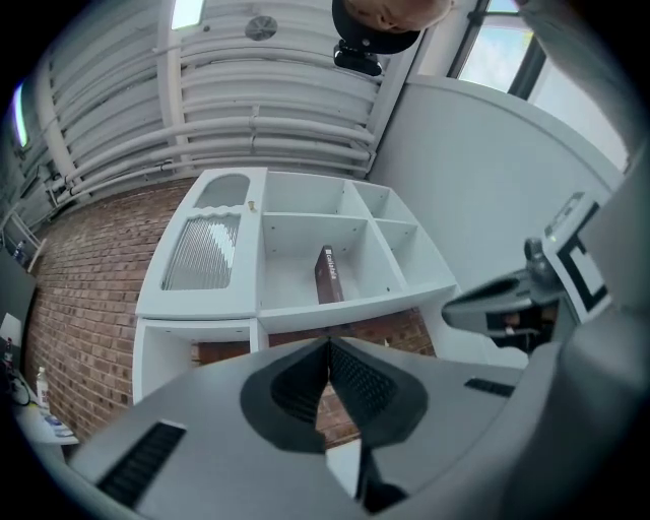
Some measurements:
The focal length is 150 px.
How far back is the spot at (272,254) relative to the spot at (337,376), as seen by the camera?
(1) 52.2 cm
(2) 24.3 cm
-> (1) 52.2 cm
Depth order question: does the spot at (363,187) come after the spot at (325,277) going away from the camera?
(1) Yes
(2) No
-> (1) Yes
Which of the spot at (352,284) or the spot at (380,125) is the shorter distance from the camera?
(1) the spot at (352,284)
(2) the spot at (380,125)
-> (1) the spot at (352,284)
